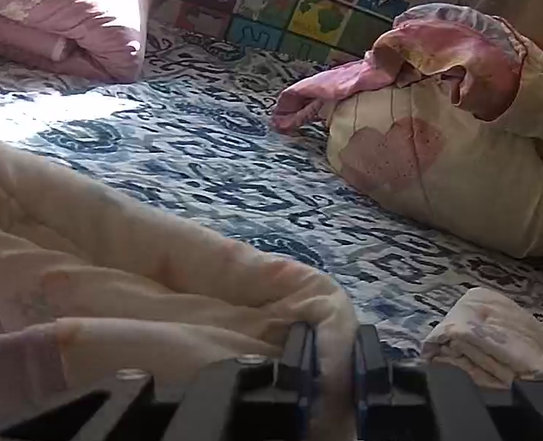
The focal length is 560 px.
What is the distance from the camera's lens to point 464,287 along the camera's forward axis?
0.812 meters

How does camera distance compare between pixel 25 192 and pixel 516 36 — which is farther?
pixel 516 36

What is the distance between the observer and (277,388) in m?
0.105

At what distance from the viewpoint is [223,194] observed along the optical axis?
85.2 cm

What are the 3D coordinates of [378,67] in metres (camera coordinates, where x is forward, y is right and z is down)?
(0.989, 0.194, -0.284)

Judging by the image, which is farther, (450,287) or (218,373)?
(450,287)

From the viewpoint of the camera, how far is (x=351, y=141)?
1.072m

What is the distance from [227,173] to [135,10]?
554 mm

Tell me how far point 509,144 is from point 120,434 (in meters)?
0.895

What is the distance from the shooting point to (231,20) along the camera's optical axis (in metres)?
1.653

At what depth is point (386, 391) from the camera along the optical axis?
10.2 cm

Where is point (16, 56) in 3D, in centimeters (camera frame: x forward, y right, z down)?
(106.4, -55.5, -34.3)

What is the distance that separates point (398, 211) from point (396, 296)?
0.321 metres

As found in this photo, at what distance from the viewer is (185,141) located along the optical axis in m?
0.984

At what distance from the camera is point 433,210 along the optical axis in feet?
3.177

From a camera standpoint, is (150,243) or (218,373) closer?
(218,373)

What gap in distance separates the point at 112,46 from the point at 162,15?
57.2 cm
